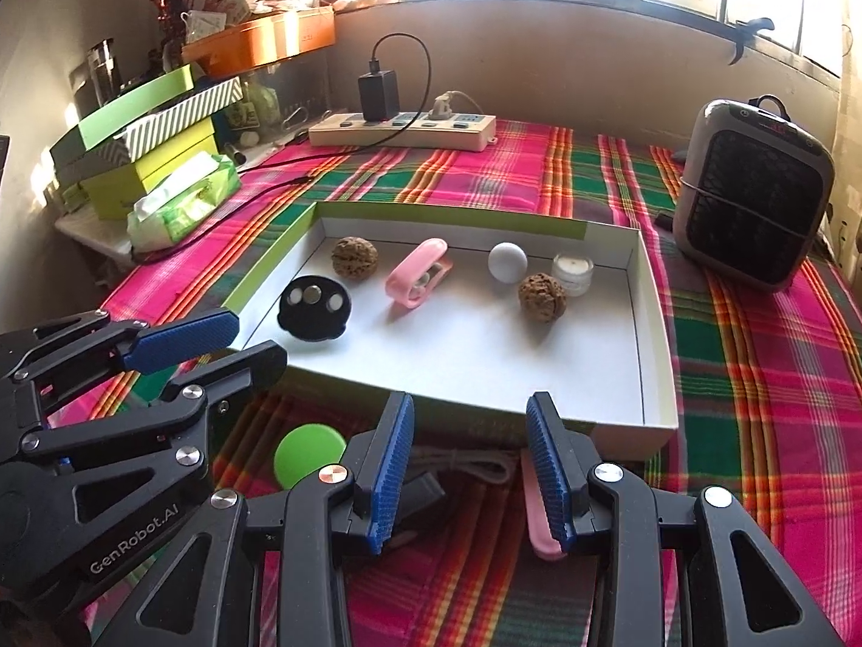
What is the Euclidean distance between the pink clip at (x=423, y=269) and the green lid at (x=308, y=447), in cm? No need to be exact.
About 12 cm

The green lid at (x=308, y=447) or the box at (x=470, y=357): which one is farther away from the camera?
The box

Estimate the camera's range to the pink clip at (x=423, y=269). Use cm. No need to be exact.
About 22 cm

